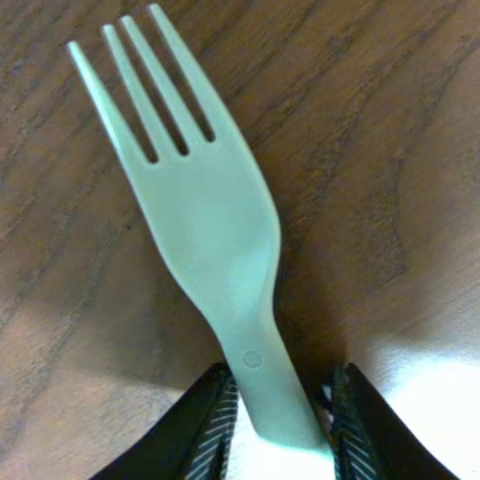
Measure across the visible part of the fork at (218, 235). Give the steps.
True size ≈ 2.5 cm
Edges: (164, 260), (275, 210)
Apparent size = √((275 − 164)² + (260 − 210)²) = 122 px
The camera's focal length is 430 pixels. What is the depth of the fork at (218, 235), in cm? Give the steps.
Depth = focal length × true size ÷ apparent size = 430 × 2.5 ÷ 122 = 8.8 cm
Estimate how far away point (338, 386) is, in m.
0.088
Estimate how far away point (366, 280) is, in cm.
9.2
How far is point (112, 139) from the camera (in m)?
0.087
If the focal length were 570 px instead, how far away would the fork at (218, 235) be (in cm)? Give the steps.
Depth = focal length × true size ÷ apparent size = 570 × 2.5 ÷ 122 = 11.7 cm
